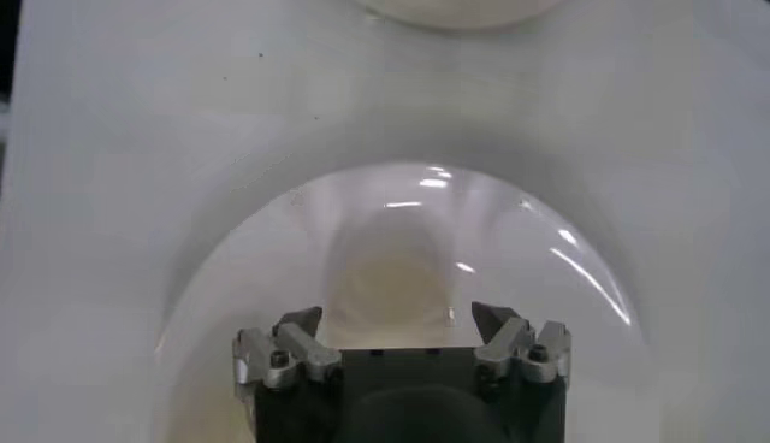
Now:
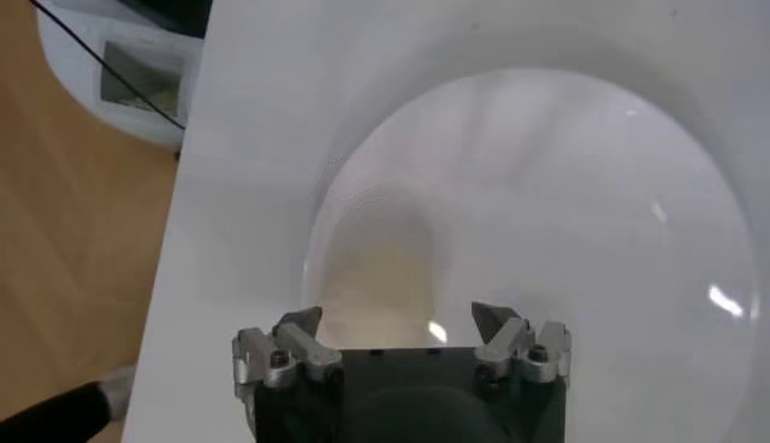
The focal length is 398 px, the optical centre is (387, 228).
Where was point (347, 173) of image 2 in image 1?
[185, 308]
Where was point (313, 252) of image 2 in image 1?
[158, 404]
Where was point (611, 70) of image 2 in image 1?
[470, 141]
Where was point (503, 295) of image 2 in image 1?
hidden
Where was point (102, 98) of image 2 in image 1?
out of view
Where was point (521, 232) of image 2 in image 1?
[399, 334]
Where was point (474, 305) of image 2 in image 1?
on the gripper
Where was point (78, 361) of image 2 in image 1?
out of view
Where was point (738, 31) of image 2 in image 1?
[588, 86]
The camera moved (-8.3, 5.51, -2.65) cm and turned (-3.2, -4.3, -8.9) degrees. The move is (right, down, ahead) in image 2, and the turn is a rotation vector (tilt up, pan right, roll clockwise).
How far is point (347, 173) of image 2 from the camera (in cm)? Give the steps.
In image 1: (185, 308)
Lens distortion: small
With the camera's turn undone = (185, 308) rotated by (3.2, 4.3, 8.9) degrees = (215, 254)
Shift in x = 215 - 347 = -132 px
Pixels from centre = 215 - 387 = -172 px
Depth = (focal length × move right - pixels from centre × move ahead) / shift = (398 × (-8.3) - (-172) × (-2.65)) / (-132) = (-3303.4 - 455.8) / (-132) = -3759.2 / (-132) = 28.5 cm
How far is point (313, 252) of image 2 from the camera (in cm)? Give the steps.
In image 1: (158, 404)
Lens distortion: small
With the camera's turn undone = (158, 404) rotated by (3.2, 4.3, 8.9) degrees = (179, 339)
Shift in x = 179 - 313 = -134 px
Pixels from centre = 179 - 387 = -208 px
Depth = (focal length × move right - pixels from centre × move ahead) / shift = (398 × (-8.3) - (-208) × (-2.65)) / (-134) = (-3303.4 - 551.2) / (-134) = -3854.6 / (-134) = 28.8 cm
